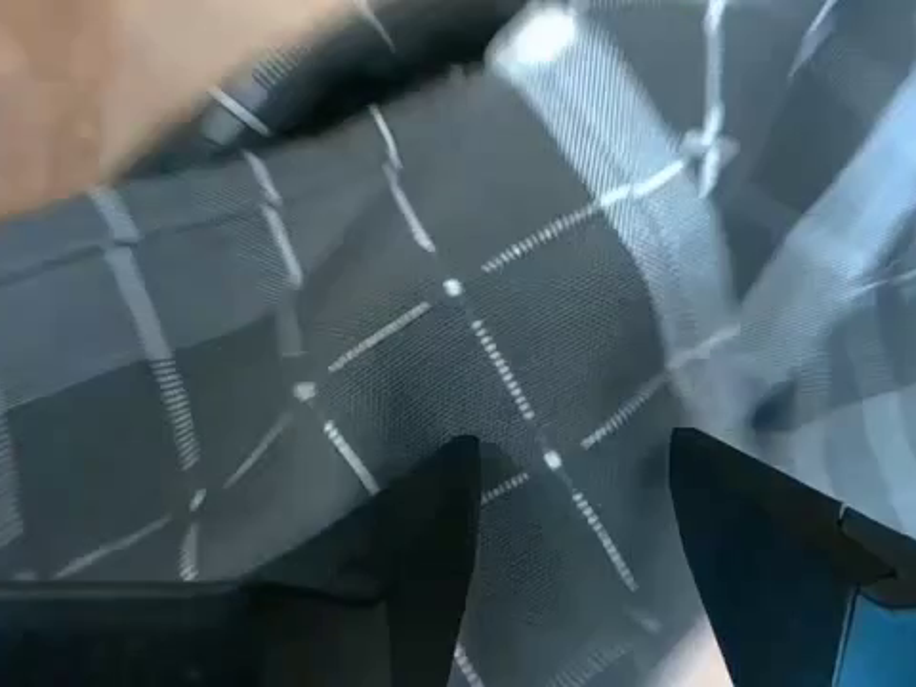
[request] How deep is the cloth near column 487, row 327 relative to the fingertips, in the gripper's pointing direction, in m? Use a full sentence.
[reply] The fingertips would draw even with the cloth near column 487, row 327 after a forward move of 0.012 meters.
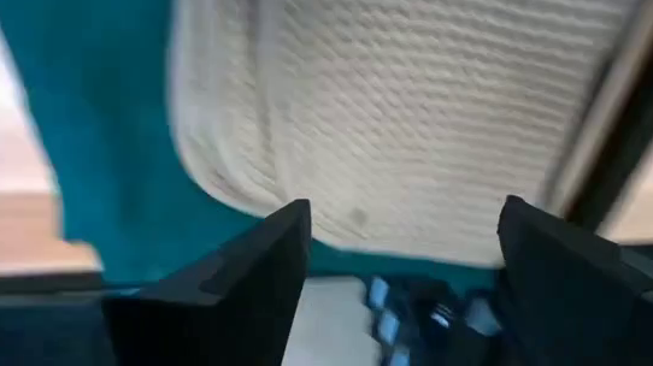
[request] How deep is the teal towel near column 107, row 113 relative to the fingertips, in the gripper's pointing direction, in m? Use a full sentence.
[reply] The fingertips would draw even with the teal towel near column 107, row 113 after a forward move of 0.060 meters.
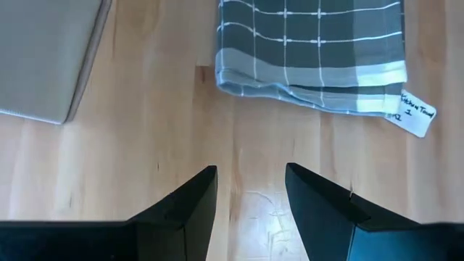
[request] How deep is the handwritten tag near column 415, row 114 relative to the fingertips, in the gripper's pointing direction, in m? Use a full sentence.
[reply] The fingertips would draw even with the handwritten tag near column 415, row 114 after a forward move of 0.134 meters.
